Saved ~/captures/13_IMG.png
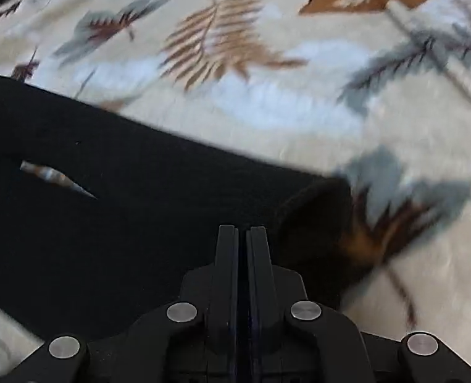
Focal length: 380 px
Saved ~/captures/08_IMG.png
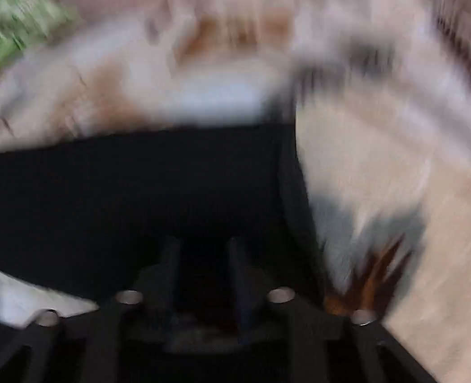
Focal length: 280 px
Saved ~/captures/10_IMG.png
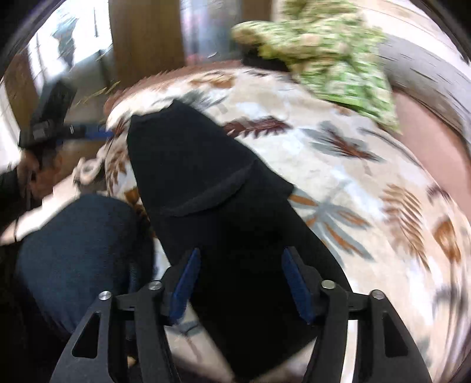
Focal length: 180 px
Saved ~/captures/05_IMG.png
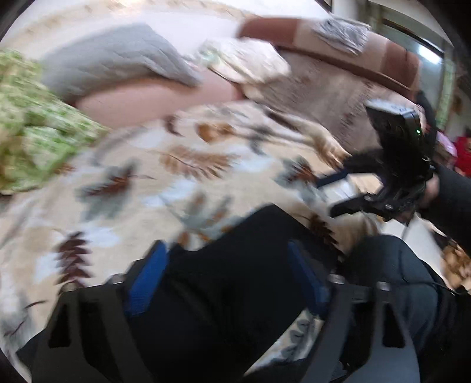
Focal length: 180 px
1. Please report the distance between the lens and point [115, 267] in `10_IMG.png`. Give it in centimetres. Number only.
12.4
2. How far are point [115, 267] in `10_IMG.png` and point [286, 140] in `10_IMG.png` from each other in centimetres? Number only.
28.3
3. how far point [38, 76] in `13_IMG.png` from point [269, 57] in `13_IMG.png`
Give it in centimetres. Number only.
29.1
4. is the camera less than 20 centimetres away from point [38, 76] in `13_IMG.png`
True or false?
false
